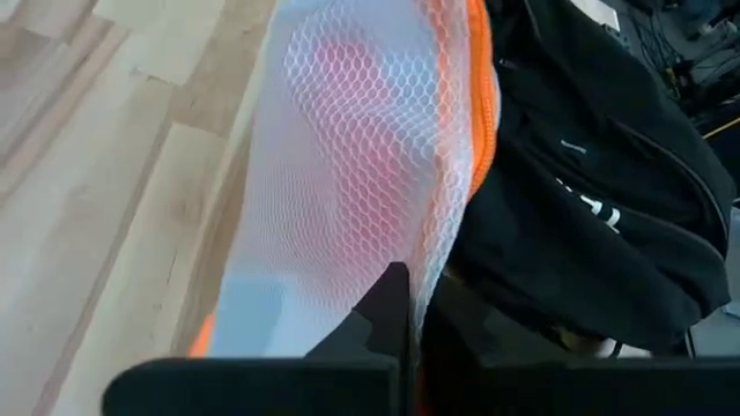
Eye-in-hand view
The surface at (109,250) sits 26 cm from the camera.
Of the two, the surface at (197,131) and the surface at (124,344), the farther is the surface at (197,131).
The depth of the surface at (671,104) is 44 cm.
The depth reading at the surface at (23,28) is 28 cm.
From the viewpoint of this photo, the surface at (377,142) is 12 cm away.
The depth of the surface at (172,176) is 29 cm.
